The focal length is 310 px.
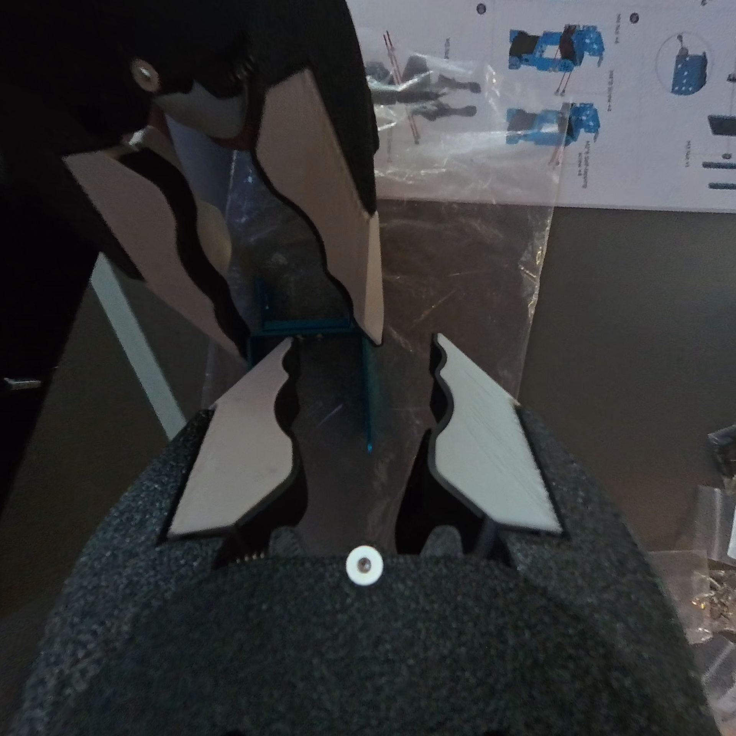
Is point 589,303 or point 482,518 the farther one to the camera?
point 589,303

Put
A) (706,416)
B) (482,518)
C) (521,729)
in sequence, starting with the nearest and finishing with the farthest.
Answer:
1. (521,729)
2. (482,518)
3. (706,416)

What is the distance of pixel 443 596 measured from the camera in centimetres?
4.8

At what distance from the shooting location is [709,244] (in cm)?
18.0

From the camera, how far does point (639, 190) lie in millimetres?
177

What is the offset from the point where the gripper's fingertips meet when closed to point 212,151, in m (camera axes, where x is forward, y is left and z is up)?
(0.012, 0.082, 0.100)

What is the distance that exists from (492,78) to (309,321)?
0.552ft

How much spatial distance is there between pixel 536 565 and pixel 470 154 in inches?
7.65

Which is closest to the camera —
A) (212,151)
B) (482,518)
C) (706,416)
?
(482,518)

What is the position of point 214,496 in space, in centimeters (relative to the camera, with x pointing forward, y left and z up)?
(6.7, 3.3, -2.8)

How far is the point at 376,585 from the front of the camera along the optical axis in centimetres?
5.0

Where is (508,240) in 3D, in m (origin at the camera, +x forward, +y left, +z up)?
(0.175, -0.080, 0.072)

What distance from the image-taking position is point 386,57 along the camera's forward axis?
166 mm

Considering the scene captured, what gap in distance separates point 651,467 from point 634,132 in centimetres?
19.5

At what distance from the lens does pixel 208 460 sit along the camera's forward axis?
7.5cm

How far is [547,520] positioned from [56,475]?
234 millimetres

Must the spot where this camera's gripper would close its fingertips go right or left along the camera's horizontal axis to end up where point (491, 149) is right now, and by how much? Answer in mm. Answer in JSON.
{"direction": "right", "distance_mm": 69}

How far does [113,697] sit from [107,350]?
6.92 inches

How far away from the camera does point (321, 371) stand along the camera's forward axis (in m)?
0.17

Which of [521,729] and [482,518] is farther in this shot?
[482,518]

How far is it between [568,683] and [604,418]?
0.18 metres

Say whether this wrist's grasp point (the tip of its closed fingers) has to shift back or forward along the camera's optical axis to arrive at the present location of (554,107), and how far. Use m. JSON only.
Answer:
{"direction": "forward", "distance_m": 0.020}

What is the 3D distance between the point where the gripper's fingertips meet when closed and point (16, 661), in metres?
0.27

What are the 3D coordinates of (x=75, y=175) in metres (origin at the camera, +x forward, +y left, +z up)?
(0.093, 0.088, 0.058)

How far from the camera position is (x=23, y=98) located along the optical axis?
80 millimetres

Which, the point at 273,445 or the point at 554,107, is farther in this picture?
the point at 554,107

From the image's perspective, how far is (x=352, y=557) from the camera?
55 millimetres
